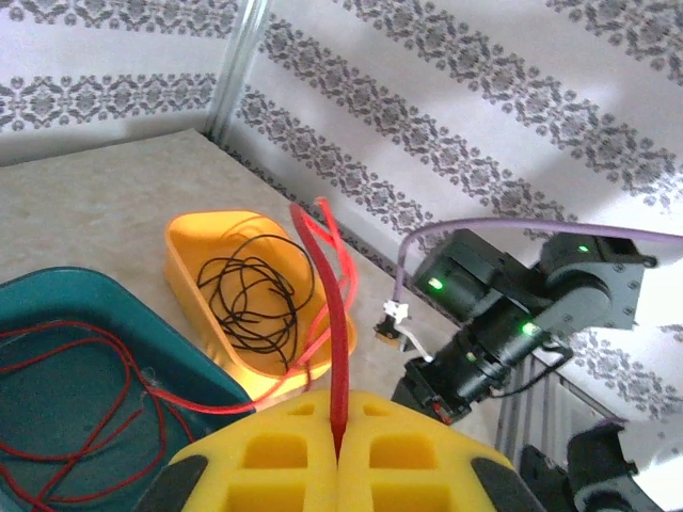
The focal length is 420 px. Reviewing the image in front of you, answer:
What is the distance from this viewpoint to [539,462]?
52.7cm

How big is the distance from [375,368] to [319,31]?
0.55 meters

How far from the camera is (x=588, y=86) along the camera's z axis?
0.56 metres

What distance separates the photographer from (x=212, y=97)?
2.616ft

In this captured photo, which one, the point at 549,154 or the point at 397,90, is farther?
the point at 397,90

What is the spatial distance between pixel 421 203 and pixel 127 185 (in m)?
0.47

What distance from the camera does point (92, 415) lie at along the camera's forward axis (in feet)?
1.17

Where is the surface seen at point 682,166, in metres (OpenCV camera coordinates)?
(0.463, -0.123, 0.553)

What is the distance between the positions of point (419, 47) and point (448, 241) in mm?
408

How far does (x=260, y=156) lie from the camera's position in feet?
2.76

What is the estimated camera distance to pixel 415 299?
709 millimetres

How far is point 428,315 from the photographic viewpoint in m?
0.69

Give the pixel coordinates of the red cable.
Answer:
(337, 320)

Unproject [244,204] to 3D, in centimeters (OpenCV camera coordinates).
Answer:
(-14.6, -9.0, 68.7)

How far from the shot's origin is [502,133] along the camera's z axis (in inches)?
24.90

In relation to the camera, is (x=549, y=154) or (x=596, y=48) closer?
(x=596, y=48)

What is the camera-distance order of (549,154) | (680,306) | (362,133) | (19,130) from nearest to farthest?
(680,306), (19,130), (549,154), (362,133)

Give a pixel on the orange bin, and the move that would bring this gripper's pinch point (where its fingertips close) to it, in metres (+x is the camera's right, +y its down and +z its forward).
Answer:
(187, 229), offset (-0.181, -0.070, 0.419)

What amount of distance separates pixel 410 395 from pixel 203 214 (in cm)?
32.0
